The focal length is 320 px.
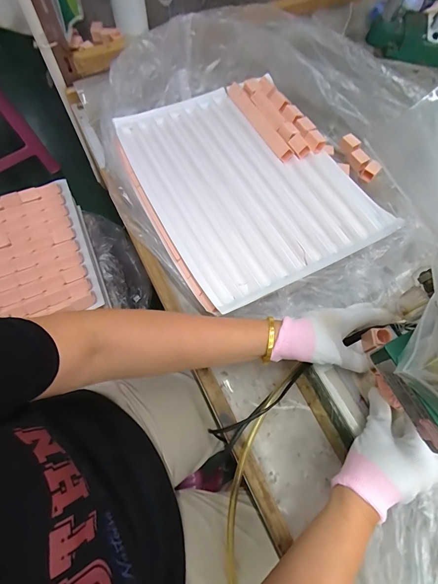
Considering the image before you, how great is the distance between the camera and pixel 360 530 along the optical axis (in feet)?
0.999

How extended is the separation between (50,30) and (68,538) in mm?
758

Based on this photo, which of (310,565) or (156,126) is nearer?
(310,565)

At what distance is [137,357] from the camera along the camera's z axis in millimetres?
353

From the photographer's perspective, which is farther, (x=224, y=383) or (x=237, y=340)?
(x=224, y=383)

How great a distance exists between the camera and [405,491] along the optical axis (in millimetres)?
317

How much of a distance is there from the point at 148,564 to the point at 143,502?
0.165 feet

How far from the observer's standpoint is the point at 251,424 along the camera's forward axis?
38.5cm

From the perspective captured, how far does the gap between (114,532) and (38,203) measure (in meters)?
0.606

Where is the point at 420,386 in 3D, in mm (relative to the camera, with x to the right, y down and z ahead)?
(153, 72, 243)

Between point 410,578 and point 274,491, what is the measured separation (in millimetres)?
166

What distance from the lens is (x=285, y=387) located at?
40.1 cm

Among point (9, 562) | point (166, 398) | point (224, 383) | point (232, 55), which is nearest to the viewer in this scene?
point (9, 562)

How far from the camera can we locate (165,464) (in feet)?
1.599

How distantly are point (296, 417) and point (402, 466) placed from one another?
5.19 inches

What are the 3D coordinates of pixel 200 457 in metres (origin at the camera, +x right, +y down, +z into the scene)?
(-0.030, 0.273, 0.525)

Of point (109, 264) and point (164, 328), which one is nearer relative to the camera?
point (164, 328)

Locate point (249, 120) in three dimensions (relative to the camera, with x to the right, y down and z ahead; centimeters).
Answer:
(5.5, -30.3, 56.6)

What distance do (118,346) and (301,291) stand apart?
264 millimetres

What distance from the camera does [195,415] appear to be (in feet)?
1.676

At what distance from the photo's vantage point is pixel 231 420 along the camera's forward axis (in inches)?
15.68

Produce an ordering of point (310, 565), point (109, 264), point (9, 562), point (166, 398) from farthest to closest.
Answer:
point (109, 264) → point (166, 398) → point (310, 565) → point (9, 562)

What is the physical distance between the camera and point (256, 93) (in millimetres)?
577
